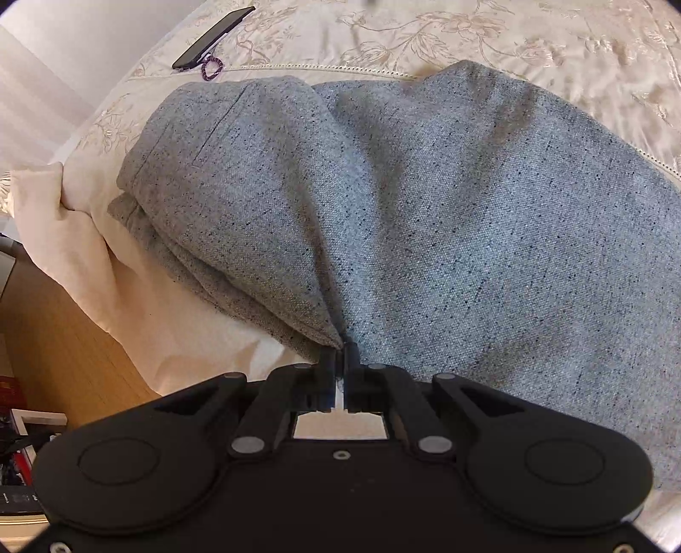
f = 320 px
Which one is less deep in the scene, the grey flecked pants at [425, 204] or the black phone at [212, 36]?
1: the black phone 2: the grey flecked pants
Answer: 2
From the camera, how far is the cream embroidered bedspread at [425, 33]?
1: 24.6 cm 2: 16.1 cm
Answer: 1
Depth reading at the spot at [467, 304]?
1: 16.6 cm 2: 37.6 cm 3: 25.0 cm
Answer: 1
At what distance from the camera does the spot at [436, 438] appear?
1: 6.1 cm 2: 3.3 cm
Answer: 1
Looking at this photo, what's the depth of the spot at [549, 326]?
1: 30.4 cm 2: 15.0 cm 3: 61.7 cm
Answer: 2
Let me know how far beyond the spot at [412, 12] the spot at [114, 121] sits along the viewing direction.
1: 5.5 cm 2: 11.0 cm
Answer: 2
